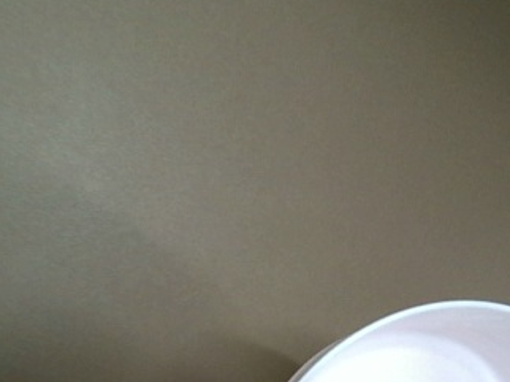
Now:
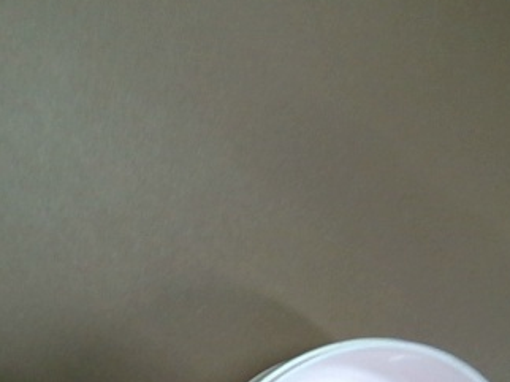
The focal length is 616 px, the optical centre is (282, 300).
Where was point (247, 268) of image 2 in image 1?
[246, 330]
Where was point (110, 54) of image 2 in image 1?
[132, 174]
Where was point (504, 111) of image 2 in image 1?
[452, 187]
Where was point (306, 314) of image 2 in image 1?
[294, 363]
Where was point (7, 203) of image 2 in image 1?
[60, 295]
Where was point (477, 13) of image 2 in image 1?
[426, 110]
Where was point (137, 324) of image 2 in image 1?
[162, 378]
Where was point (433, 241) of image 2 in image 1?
[396, 297]
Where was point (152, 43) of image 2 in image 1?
[164, 163]
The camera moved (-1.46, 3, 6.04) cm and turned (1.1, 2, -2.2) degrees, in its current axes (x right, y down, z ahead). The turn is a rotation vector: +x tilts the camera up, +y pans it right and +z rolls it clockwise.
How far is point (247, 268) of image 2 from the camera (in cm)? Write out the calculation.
In image 1: (246, 330)
Lens distortion: small
Corrected for the turn = (246, 330) rotated by (-1.1, -2, 2.2) degrees = (223, 340)
Parallax in y = 340 - 268 = 72 px
Pixels from centre = 340 - 300 = 40 px
Depth = (focal length · move down - pixels from centre · move ahead) / parallax = (616 · 3 - 40 · 6.04) / 72 = (1848 - 241.6) / 72 = 1606.4 / 72 = 22.3 cm
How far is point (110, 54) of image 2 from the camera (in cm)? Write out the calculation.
In image 1: (132, 174)
Lens distortion: small
Corrected for the turn = (132, 174) rotated by (-1.1, -2, 2.2) degrees = (114, 179)
Parallax in y = 179 - 54 = 125 px
Pixels from centre = 179 - 300 = -121 px
Depth = (focal length · move down - pixels from centre · move ahead) / parallax = (616 · 3 - (-121) · 6.04) / 125 = (1848 - (-730.84)) / 125 = 2578.84 / 125 = 20.6 cm
